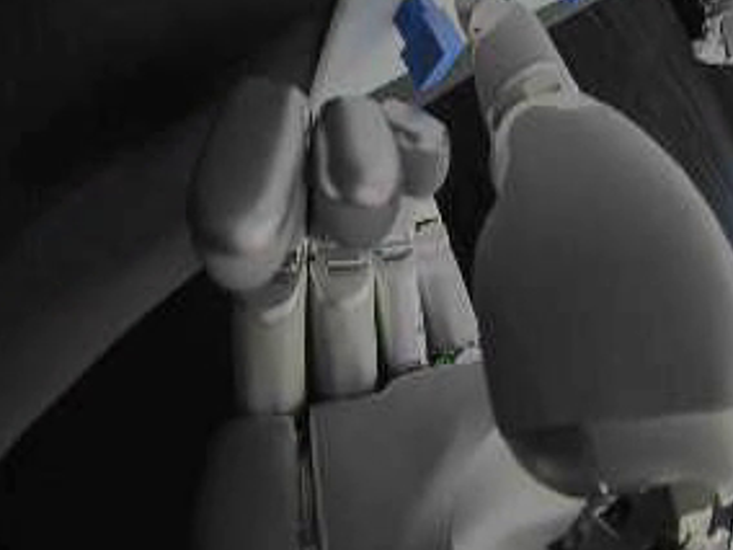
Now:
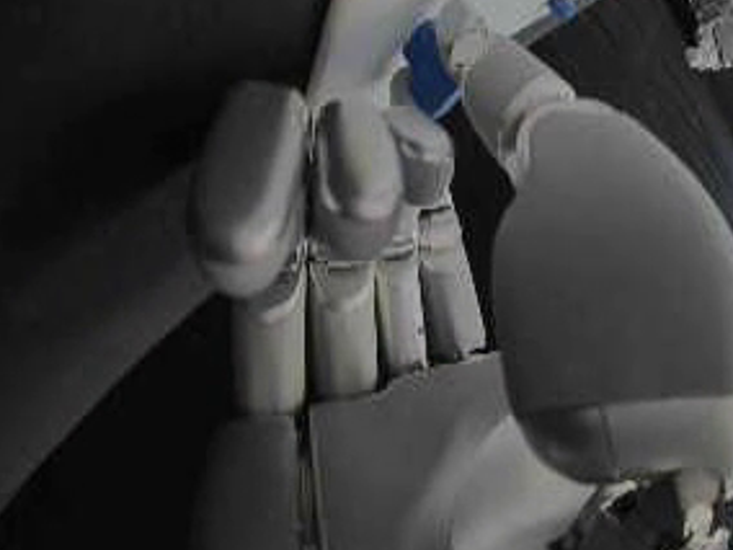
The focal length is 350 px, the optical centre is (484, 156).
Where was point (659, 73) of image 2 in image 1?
[663, 72]
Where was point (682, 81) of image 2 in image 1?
[686, 81]
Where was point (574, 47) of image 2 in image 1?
[576, 45]
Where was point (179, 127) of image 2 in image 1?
[198, 59]
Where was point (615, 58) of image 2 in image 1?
[620, 55]
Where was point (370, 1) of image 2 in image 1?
out of view
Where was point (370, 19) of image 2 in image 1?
out of view
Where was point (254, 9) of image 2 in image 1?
out of view
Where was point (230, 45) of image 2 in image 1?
out of view
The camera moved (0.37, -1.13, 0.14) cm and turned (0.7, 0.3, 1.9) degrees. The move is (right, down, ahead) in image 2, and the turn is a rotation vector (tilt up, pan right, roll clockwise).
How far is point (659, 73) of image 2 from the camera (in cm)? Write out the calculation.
In image 1: (663, 72)
Lens distortion: too large to triangulate
Depth by eye ≈ 169.6 cm
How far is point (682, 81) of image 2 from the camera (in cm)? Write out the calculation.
In image 1: (686, 81)
Lens distortion: too large to triangulate
Depth by eye ≈ 190.6 cm
